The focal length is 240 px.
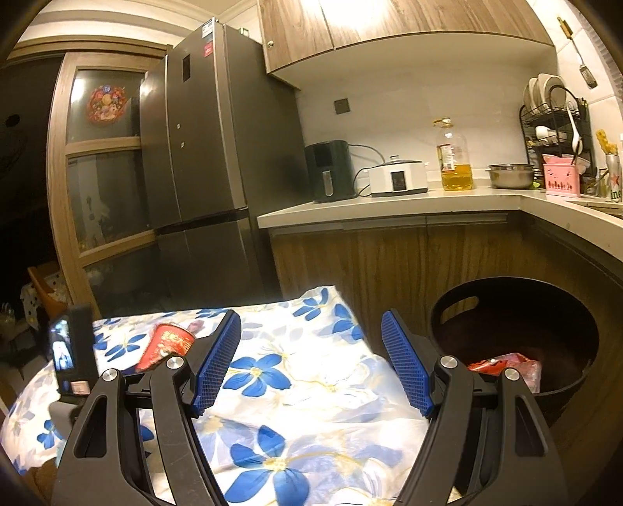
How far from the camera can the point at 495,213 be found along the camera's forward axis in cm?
59.9

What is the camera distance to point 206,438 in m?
0.182

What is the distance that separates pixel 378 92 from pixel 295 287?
115.0 centimetres

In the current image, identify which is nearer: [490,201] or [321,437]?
[321,437]

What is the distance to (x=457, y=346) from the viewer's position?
28.6 cm

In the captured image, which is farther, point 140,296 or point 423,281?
point 140,296

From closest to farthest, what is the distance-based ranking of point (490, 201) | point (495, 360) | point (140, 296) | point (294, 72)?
point (495, 360) < point (490, 201) < point (294, 72) < point (140, 296)

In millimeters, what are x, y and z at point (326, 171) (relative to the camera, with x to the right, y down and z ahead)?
(75, -390, 1088)

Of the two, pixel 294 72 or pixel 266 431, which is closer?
pixel 266 431

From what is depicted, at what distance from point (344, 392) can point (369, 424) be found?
0.190ft

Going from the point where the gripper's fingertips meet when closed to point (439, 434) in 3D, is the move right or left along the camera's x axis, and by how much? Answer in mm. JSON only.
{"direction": "right", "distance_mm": 34}

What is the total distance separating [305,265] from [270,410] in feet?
2.458

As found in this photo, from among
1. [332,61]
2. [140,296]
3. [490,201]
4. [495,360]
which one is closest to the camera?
[495,360]

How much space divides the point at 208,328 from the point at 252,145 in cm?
80.0

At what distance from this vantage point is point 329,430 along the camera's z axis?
192mm

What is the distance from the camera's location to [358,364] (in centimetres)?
29.2

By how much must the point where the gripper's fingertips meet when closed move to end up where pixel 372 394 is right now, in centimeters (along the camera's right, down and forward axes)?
(6.9, 11.9, 10.0)

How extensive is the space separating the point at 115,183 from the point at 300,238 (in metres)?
1.152

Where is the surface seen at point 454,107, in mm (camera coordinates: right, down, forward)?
(779, -792, 943)

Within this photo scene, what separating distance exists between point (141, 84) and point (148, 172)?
0.636 meters

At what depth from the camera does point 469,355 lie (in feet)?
0.936

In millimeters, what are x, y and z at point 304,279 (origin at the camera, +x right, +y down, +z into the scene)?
(-24, 101, 986)

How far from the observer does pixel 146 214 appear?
1.242 metres

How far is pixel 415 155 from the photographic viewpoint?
3.698 feet

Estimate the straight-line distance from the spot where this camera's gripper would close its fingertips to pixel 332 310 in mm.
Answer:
325

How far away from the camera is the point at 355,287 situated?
0.894m

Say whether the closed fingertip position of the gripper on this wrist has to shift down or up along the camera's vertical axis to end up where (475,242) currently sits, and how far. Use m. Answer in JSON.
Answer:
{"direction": "up", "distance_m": 0.077}
